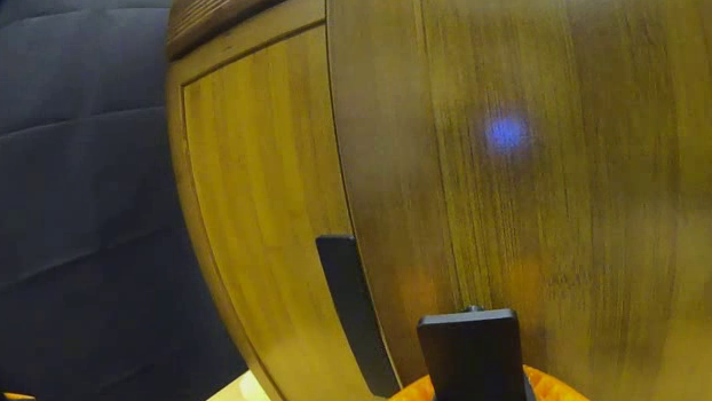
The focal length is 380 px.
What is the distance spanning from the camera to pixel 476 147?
10.5cm

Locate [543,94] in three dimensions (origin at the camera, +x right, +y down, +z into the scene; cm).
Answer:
(5.1, -3.5, 9.0)

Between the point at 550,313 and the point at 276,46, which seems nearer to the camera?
the point at 550,313

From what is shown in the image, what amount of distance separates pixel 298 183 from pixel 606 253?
128 millimetres

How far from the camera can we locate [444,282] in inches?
4.88

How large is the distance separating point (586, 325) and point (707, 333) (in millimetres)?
49

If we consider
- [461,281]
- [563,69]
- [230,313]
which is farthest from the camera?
[230,313]

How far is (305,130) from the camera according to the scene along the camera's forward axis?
0.153 meters

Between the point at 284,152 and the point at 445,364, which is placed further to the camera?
the point at 284,152

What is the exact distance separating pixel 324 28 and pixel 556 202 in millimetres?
115

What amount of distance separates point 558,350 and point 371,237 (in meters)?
0.085

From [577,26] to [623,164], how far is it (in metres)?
0.048

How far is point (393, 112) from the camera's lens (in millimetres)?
116

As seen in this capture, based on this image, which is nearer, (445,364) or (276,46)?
(445,364)

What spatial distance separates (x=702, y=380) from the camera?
0.258 ft

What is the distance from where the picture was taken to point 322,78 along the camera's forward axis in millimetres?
140

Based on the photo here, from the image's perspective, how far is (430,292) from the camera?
0.420 ft

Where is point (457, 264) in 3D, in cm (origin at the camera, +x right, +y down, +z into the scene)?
(3.4, 2.5, 11.9)

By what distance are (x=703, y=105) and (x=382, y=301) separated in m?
0.137

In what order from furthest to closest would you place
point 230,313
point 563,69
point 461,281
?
point 230,313 → point 461,281 → point 563,69

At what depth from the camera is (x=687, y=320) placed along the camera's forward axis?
80 millimetres

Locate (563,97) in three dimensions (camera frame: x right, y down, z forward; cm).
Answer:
(5.6, -3.4, 8.7)

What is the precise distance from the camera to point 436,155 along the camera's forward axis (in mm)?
112
